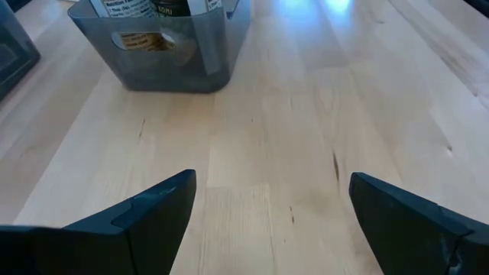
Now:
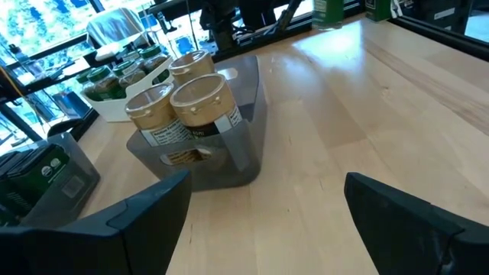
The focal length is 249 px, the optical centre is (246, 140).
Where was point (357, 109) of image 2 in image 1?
[346, 38]
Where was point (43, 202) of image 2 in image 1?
out of view
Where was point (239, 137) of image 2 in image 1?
[213, 28]
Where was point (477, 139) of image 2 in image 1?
[453, 87]
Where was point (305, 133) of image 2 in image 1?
[286, 51]
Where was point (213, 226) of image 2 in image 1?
[167, 125]
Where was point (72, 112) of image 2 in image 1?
out of view
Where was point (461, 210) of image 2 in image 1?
[419, 146]
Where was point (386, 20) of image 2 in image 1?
out of view
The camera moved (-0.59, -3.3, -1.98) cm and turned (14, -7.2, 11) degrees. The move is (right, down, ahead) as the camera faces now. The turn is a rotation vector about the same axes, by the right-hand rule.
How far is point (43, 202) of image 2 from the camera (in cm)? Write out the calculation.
Match in image 1: out of view, so can't triangulate
Depth ~ 29.2 cm
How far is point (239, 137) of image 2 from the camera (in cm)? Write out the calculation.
Match in image 1: (213, 28)
Lens distortion: small
Corrected for the turn = (213, 28) rotated by (-14, 7.2, -11) degrees = (232, 100)
Shift in y = 100 - 137 = -37 px
Pixels from centre = 100 - 140 = -40 px
Depth = (focal length * move down - pixels from centre * move ahead) / shift = (249 * (-3.3) - (-40) * (-1.98)) / (-37) = (-821.7 - 79.2) / (-37) = -900.9 / (-37) = 24.3 cm
